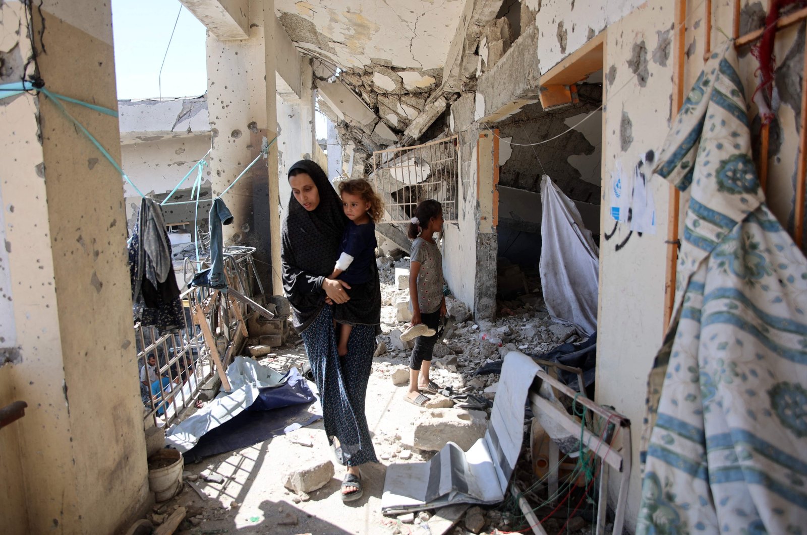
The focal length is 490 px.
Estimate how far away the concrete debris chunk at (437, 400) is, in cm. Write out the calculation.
Endpoints: (425, 404), (453, 402)
Actual size: about 19.5 cm
Size in pixels = sqrt((453 - 425)^2 + (404 - 402)^2) = 28 px
Depth = focal length * actual size / size in pixels = 490 * 19.5 / 28 = 341.2 cm
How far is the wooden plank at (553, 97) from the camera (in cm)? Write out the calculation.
Endpoints: (538, 97), (572, 97)
Actual size: about 23.1 cm
Size in pixels = 572 - 538 = 34 px
Depth = focal length * actual size / size in pixels = 490 * 23.1 / 34 = 332.9 cm
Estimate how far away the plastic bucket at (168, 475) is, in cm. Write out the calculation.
Endpoints: (165, 448), (165, 501)
Actual size: about 25.3 cm
Size in pixels = 501 - 448 = 53 px
Depth = focal length * actual size / size in pixels = 490 * 25.3 / 53 = 233.9 cm
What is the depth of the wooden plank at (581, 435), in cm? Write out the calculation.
Endpoints: (531, 395), (625, 467)
Actual size: about 42.8 cm
Size in pixels = sqrt((625 - 531)^2 + (467 - 395)^2) = 118 px
Depth = focal length * actual size / size in pixels = 490 * 42.8 / 118 = 177.7 cm
